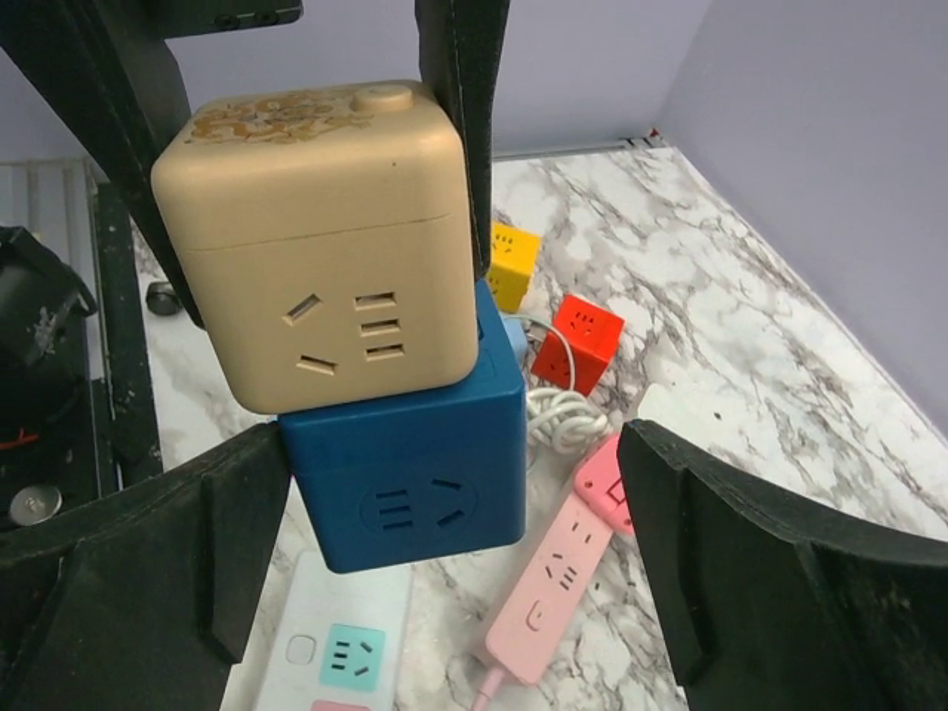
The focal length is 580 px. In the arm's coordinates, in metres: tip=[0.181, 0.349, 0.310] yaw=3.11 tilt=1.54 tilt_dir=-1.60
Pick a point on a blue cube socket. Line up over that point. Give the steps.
Blue cube socket: pixel (409, 477)
Where the gripper would land: (454, 435)
Offset right in the image ~ -0.011 m
Offset up in the image ~ -0.011 m
Image right, in the arm's axes = (cos(yaw), sin(yaw)) = (cos(3.11), sin(3.11)) = (-1.000, 0.032)
Image up, in the arm's axes = (-sin(yaw), cos(yaw)) = (-0.032, -1.000)
Move = offset right * image right + offset up * image up = -0.011 * (-1.000, 0.032) + (-0.011) * (-0.032, -1.000) = (0.011, 0.011) m
Goal = tip + move = (0.181, 0.349) + (0.011, 0.011) = (0.192, 0.360) m
Distance to move = sqrt(0.011**2 + 0.011**2) = 0.016 m
Already lined up (within 0.02 m)? 0.016 < 0.02, so yes
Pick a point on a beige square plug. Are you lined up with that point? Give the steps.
Beige square plug: pixel (314, 206)
Where the gripper would land: (454, 435)
Offset right in the image ~ -0.036 m
Offset up in the image ~ 0.009 m
Image right, in the arm's axes = (cos(yaw), sin(yaw)) = (cos(3.11), sin(3.11)) = (-1.000, 0.032)
Image up, in the arm's axes = (-sin(yaw), cos(yaw)) = (-0.032, -1.000)
Move = offset right * image right + offset up * image up = -0.036 * (-1.000, 0.032) + 0.009 * (-0.032, -1.000) = (0.036, -0.010) m
Goal = tip + move = (0.181, 0.349) + (0.036, -0.010) = (0.217, 0.339) m
Distance to move = sqrt(0.036**2 + (-0.010)**2) = 0.037 m
Lined up (within 0.02 m)? 0.037 >= 0.02, so no
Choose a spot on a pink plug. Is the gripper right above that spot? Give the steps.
Pink plug: pixel (528, 625)
Where the gripper would land: (454, 435)
Offset right in the image ~ 0.091 m
Offset up in the image ~ 0.019 m, ignoring height (the point only appears below the landing spot because of the viewpoint)
Image right, in the arm's axes = (cos(yaw), sin(yaw)) = (cos(3.11), sin(3.11)) = (-1.000, 0.032)
Image up, in the arm's axes = (-sin(yaw), cos(yaw)) = (-0.032, -1.000)
Move = offset right * image right + offset up * image up = 0.091 * (-1.000, 0.032) + 0.019 * (-0.032, -1.000) = (-0.092, -0.016) m
Goal = tip + move = (0.181, 0.349) + (-0.092, -0.016) = (0.089, 0.333) m
Distance to move = sqrt((-0.092)**2 + (-0.016)**2) = 0.093 m
Lined up (within 0.02 m)? 0.093 >= 0.02, so no
